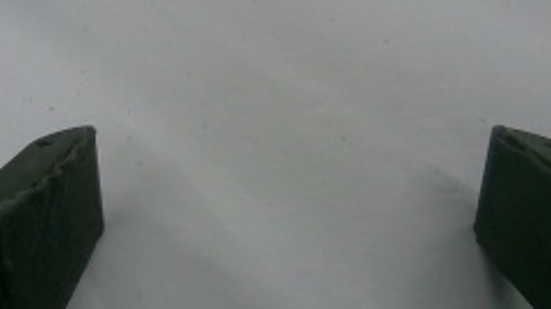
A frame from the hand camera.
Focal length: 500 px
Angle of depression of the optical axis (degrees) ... 66°
